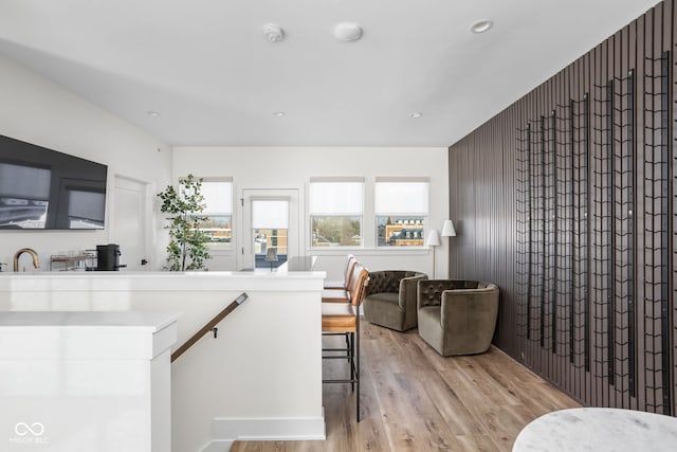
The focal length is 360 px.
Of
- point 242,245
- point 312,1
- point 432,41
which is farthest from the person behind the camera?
point 242,245

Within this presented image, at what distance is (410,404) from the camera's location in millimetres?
2678

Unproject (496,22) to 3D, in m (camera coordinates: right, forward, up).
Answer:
(0.98, 2.21, 1.26)

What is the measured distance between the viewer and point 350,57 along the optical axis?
266 centimetres

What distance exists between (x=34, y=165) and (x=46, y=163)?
123 millimetres

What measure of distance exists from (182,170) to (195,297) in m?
3.82

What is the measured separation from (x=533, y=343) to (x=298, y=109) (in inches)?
128

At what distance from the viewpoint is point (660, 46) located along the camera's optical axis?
2033 mm

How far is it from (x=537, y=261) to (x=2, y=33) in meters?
4.41

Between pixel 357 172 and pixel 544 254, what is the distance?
2.98m

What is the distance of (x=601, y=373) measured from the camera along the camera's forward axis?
8.09ft

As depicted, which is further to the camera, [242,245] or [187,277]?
[242,245]

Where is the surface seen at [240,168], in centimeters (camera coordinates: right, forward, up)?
(-149, 543, 87)

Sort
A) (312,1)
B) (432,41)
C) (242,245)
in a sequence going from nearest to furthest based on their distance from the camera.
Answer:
(312,1), (432,41), (242,245)

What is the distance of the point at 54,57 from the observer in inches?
105

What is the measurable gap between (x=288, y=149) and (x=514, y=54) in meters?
3.49

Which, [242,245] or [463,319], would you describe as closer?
[463,319]

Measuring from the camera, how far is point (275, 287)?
7.09 ft

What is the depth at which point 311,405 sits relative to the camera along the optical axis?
2215mm

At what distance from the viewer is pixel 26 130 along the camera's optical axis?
2.84 meters

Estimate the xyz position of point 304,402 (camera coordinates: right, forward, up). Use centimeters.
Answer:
(-21, 221, -110)

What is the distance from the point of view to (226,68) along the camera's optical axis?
112 inches
